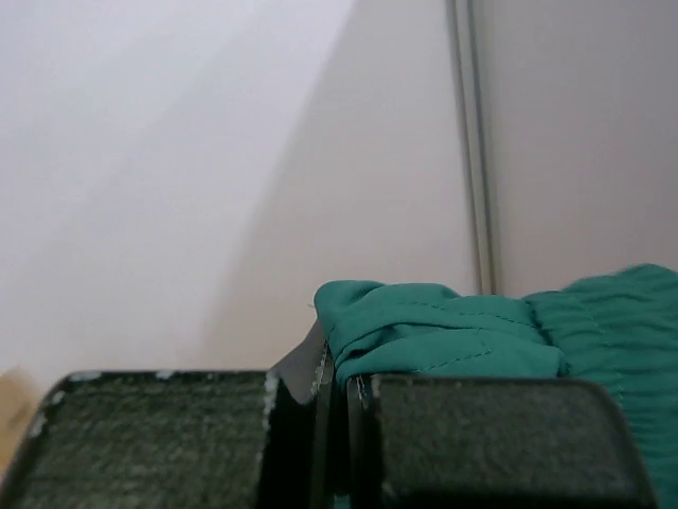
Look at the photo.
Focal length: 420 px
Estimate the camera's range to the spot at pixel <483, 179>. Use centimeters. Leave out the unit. 61.2
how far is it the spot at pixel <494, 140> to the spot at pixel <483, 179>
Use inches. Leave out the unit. 2.3
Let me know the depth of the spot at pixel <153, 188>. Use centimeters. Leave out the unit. 50.1
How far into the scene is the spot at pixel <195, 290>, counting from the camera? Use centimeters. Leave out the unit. 56.6
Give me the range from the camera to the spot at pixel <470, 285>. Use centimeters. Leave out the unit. 71.0
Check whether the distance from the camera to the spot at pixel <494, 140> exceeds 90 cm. No.
